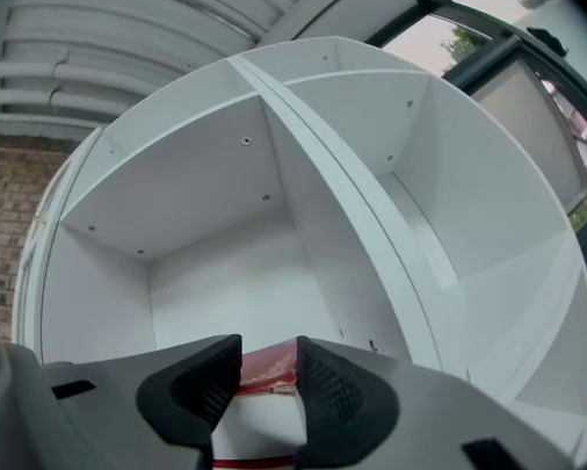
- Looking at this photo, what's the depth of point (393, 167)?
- Around 0.405m.
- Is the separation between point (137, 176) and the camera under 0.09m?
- nope
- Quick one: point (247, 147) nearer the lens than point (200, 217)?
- yep
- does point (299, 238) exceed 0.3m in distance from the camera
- yep
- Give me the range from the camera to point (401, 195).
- Point (401, 195) sits about 0.393m away.
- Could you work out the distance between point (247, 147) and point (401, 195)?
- Estimated: 0.360m.
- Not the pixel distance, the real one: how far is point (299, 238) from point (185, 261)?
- Straight line: 0.278m.
